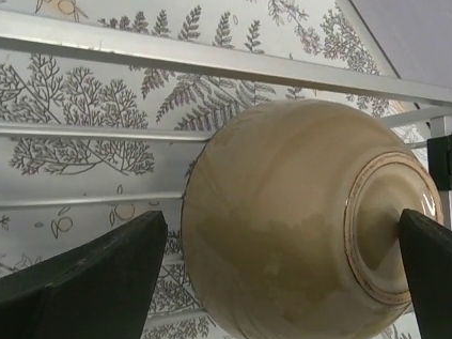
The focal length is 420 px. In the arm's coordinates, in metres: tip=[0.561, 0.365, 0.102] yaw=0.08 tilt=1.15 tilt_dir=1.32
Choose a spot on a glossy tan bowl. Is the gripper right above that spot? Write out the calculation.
Glossy tan bowl: pixel (299, 188)
Going straight down, the gripper lands at: (280, 220)
Gap right in the image ≈ -0.004 m
Gap up in the image ≈ 0.009 m
Image right, in the arm's axes = (cos(yaw), sin(yaw)) = (cos(0.08), sin(0.08)) = (0.997, 0.080)
Image up, in the arm's axes = (-sin(yaw), cos(yaw)) = (-0.080, 0.997)
Move = gap right · image right + gap up · image up = -0.004 · (0.997, 0.080) + 0.009 · (-0.080, 0.997) = (-0.005, 0.009) m
New position = tip + move = (0.561, 0.365) + (-0.005, 0.009) = (0.556, 0.374) m
Length of the move = √((-0.005)² + 0.009²) = 0.010 m
Lined up (within 0.02 m)? 0.010 < 0.02, so yes
